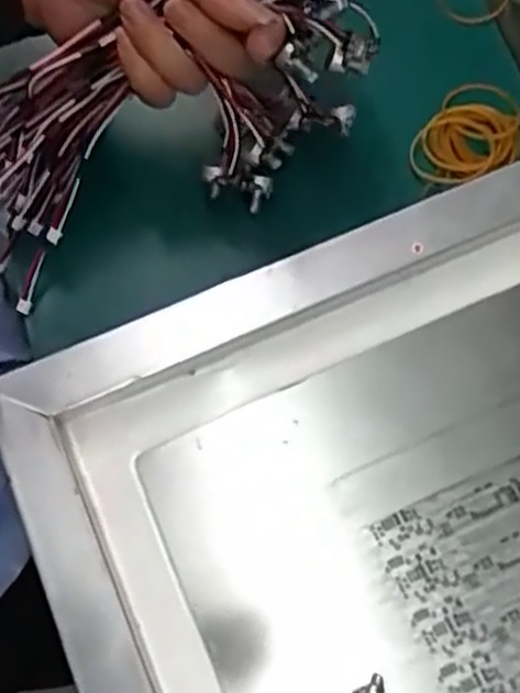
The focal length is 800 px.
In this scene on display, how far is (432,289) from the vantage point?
1.359 ft

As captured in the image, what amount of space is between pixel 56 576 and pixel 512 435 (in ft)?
0.731

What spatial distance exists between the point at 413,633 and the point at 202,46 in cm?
28.2

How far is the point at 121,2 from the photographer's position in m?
0.354

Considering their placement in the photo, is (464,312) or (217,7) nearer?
(217,7)

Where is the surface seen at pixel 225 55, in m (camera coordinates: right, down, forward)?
(-0.016, -0.132, 0.361)

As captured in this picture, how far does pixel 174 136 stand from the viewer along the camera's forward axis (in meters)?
0.430

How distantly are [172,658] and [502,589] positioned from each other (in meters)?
0.153

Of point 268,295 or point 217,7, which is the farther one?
point 268,295

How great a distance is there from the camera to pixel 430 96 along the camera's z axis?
45.2 centimetres

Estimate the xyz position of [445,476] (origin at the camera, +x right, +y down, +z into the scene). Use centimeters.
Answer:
(8.8, 6.2, 38.8)

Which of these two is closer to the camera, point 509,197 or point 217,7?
point 217,7

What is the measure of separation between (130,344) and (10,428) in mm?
69

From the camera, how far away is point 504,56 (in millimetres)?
464

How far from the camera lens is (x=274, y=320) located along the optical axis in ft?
1.290

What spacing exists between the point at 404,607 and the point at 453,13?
13.19 inches

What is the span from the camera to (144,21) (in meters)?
0.357

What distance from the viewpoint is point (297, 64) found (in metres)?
0.370

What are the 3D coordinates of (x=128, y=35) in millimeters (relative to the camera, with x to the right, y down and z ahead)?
(-60, -142, 361)

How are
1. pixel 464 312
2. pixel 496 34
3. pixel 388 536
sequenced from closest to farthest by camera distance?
pixel 388 536
pixel 464 312
pixel 496 34

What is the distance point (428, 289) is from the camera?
41.3 cm

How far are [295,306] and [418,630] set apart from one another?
0.522ft

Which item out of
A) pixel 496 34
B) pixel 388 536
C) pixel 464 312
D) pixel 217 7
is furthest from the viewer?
pixel 496 34
